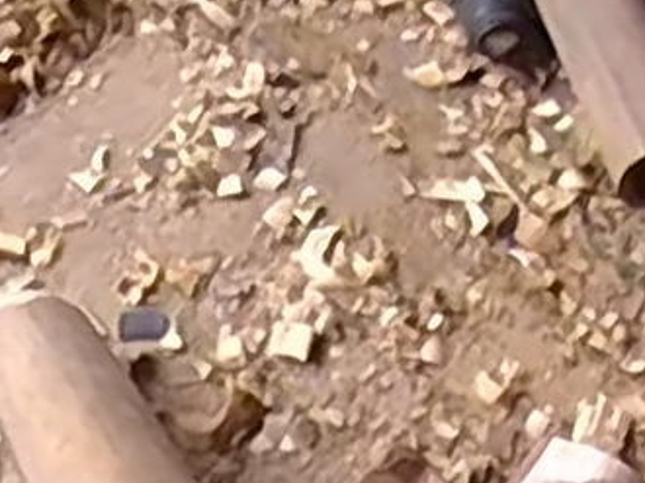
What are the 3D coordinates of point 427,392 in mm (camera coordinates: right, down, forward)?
(51, 73, 647)

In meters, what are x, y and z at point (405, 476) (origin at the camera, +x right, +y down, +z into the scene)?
(0.037, 0.102, 0.587)

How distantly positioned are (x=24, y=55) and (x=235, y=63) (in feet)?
0.382

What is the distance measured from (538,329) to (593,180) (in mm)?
92

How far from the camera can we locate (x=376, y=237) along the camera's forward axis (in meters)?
0.696

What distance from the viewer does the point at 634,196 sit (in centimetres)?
66.1

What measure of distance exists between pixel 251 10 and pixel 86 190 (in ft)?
0.496

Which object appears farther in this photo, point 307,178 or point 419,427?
point 307,178

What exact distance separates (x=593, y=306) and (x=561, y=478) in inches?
6.33

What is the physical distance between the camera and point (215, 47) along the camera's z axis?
0.763m

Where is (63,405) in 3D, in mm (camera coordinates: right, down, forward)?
(-102, 64, 541)

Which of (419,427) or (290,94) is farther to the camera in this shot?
(290,94)

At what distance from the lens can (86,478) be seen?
0.506 meters

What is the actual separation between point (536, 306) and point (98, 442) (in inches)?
9.87

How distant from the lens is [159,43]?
0.765 m

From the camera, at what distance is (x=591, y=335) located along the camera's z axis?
66.0 centimetres

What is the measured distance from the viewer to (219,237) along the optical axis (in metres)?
0.698

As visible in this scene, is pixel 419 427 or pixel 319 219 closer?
pixel 419 427

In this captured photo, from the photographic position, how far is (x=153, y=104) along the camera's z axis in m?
0.742

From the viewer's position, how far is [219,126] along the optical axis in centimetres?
73.0

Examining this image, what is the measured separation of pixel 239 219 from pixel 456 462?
0.574 feet
